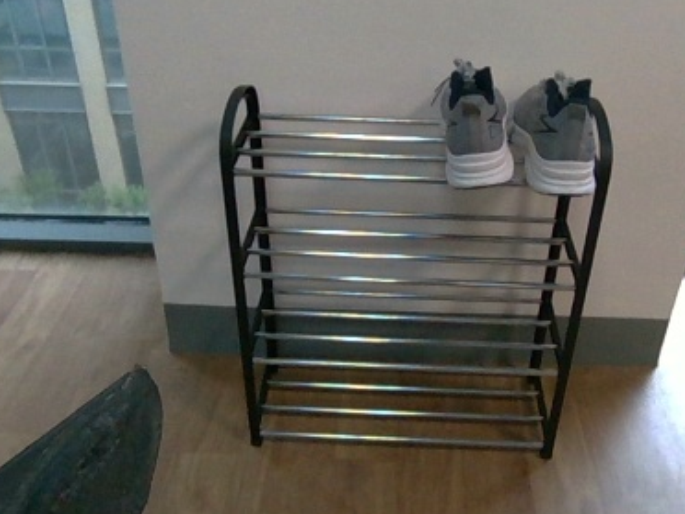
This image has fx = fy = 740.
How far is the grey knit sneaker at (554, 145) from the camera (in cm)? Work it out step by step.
Physical size ~ 14.2 cm
Opposite edges: (554, 78), (554, 194)
Size in the image = 194 - 78 = 116 px
Depth = focal length * physical size / size in the image = 740 * 14.2 / 116 = 90.6 cm
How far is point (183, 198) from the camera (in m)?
1.14
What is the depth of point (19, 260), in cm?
151.1
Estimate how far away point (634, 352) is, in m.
1.23
